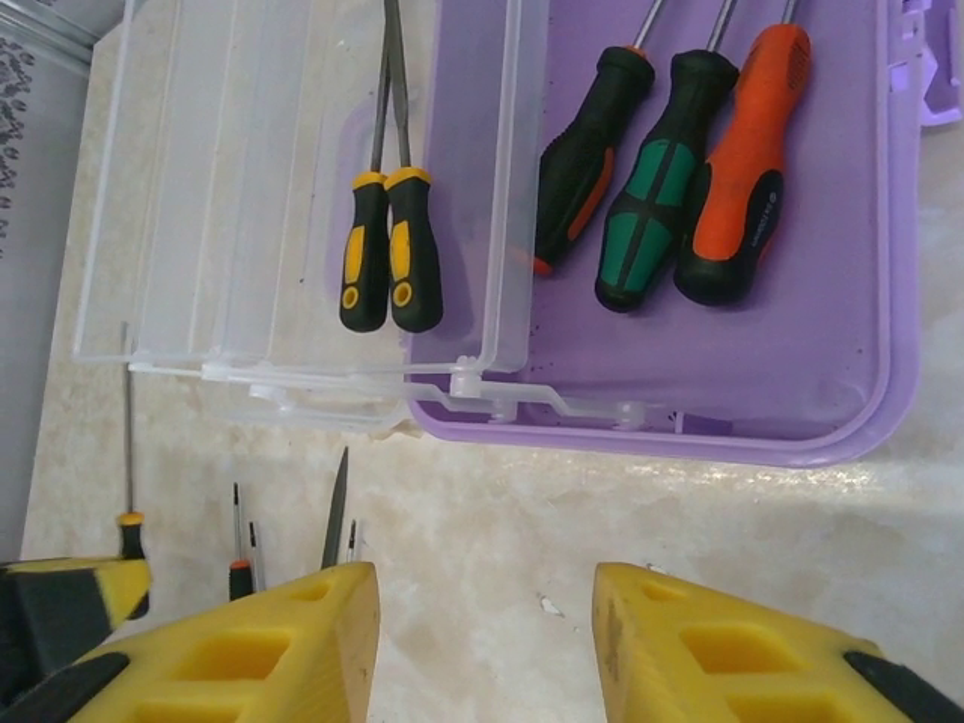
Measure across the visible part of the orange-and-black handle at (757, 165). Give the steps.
True size ~ 2.5 cm
Edges: (711, 155), (784, 172)
Size in the image = sqrt((784 - 711)**2 + (172 - 155)**2) = 75 px
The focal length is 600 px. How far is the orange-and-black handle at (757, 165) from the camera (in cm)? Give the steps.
Depth = focal length * true size / size in the image = 600 * 2.5 / 75 = 20.0 cm
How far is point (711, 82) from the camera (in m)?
0.217
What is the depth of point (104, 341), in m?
0.549
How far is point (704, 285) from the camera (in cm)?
20.3
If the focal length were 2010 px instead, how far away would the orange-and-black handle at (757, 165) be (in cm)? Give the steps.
Depth = focal length * true size / size in the image = 2010 * 2.5 / 75 = 67.0 cm
